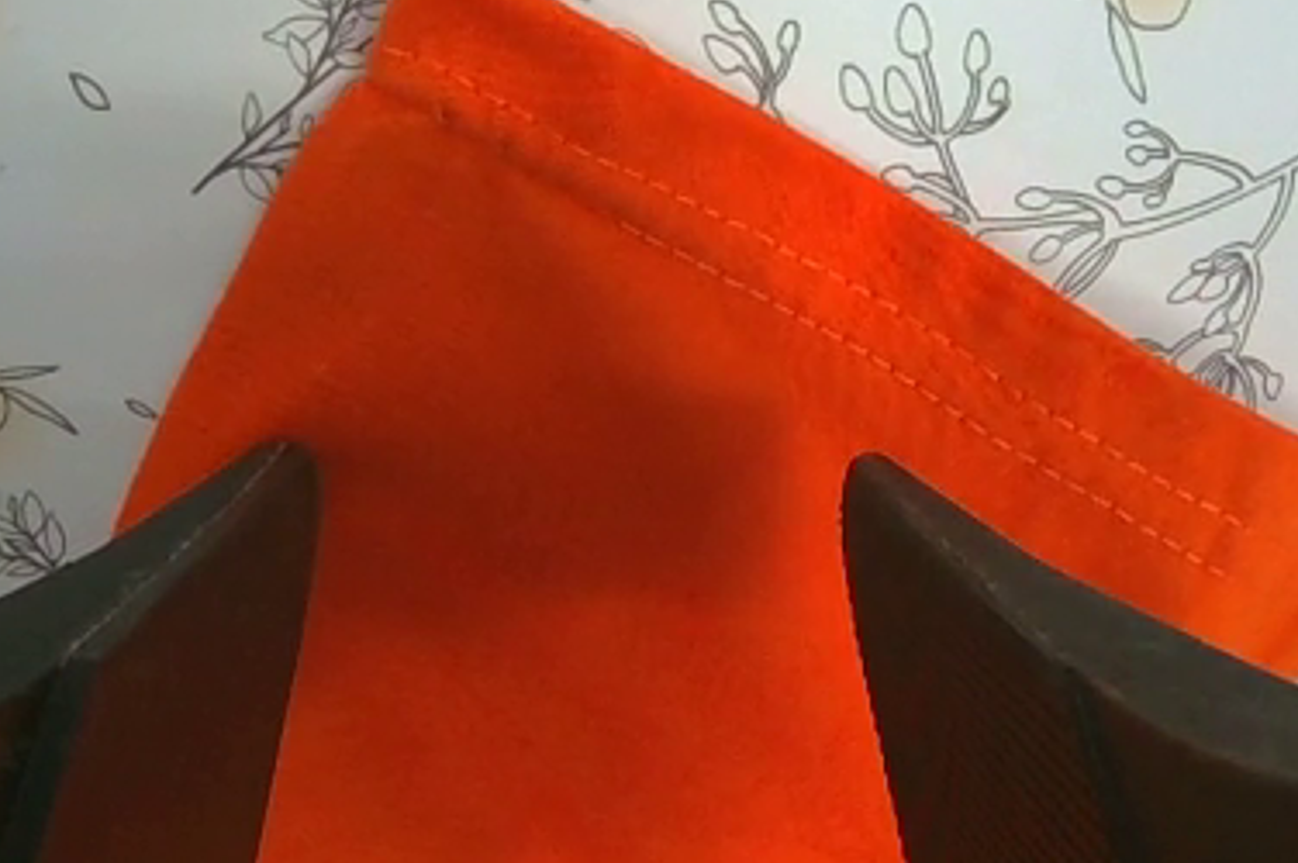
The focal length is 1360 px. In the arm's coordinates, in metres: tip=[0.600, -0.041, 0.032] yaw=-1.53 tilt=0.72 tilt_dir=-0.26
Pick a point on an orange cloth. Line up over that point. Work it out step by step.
Orange cloth: at (581, 322)
Spot straight below the gripper: (550, 457)
Error right in the picture: about 0.003 m
Error up in the picture: about 0.016 m
Picture right, in the arm's axes = (cos(yaw), sin(yaw)) = (cos(-1.53), sin(-1.53)) = (0.041, -0.999)
Picture up, in the arm's axes = (-sin(yaw), cos(yaw)) = (0.999, 0.041)
Move = error right * picture right + error up * picture up = 0.003 * (0.041, -0.999) + 0.016 * (0.999, 0.041) = (0.016, -0.002) m
Goal = tip + move = (0.600, -0.041) + (0.016, -0.002) = (0.616, -0.043) m
Distance to move = sqrt(0.016^2 + (-0.002)^2) = 0.016 m
Lined up before the move (within 0.02 m)? 0.016 < 0.02, so yes
